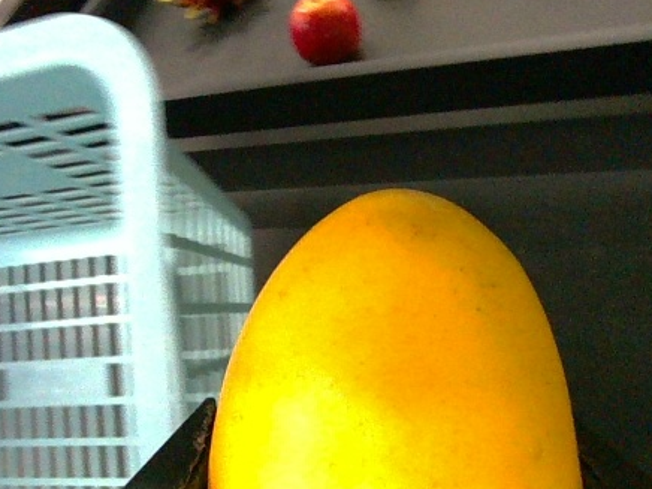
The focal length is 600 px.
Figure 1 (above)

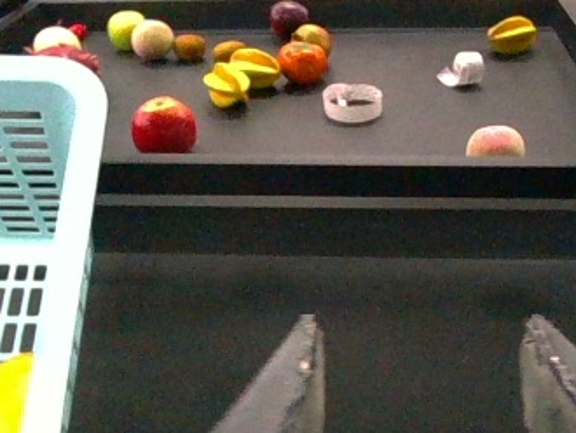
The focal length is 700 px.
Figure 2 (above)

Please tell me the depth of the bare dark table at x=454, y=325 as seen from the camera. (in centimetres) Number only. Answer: 71
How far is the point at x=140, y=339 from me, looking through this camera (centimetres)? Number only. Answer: 73
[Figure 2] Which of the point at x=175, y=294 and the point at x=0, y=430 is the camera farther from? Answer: point at x=175, y=294
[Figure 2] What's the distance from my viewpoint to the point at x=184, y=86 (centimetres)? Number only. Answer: 126
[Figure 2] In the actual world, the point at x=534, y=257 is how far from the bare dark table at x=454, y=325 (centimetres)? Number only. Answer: 15
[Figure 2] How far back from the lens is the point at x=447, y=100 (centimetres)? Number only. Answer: 114
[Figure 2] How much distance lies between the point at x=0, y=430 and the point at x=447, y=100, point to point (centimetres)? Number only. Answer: 89
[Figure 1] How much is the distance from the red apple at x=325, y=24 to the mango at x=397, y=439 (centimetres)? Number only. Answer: 77
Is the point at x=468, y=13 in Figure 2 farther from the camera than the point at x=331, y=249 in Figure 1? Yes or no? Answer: yes
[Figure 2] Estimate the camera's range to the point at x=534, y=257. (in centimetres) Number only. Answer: 78
